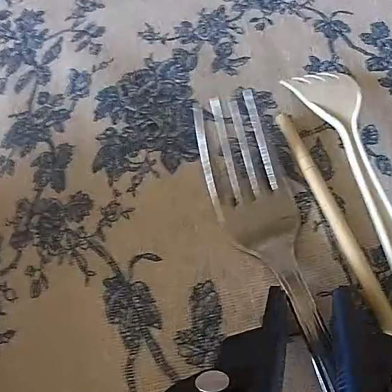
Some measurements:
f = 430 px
[request] In this picture, how far from the camera is the metal fork at [246, 174]?
[reply] Approx. 15.4 centimetres
[request] How far do you reckon the spot at pixel [243, 1] is from the white plastic fork at [352, 145]?
[reply] Approx. 11.6 centimetres
[request] In this picture, how far from the camera is the white plastic fork at [352, 145]?
[reply] Approx. 13.9 centimetres
[request] What depth would a depth sensor at the camera report for the chopstick at [331, 207]?
[reply] Approx. 13.8 centimetres
